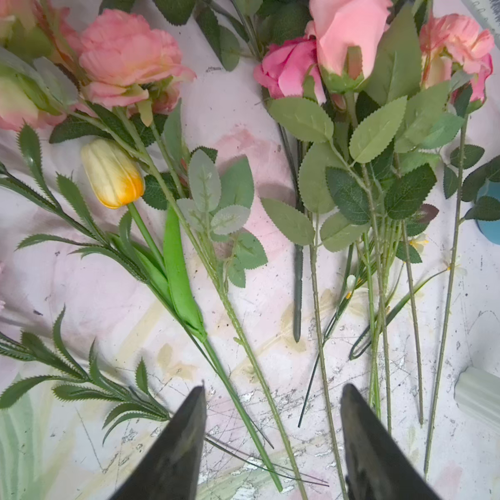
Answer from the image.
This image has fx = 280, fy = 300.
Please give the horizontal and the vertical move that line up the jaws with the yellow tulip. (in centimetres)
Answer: left: 10.5 cm and up: 4.3 cm
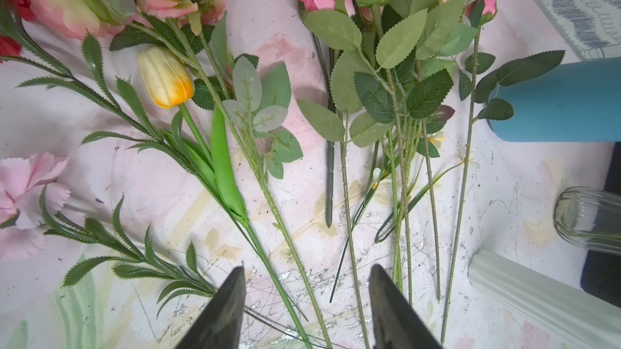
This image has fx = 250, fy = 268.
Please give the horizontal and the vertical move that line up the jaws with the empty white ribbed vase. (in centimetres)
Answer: right: 28.0 cm and down: 20.0 cm
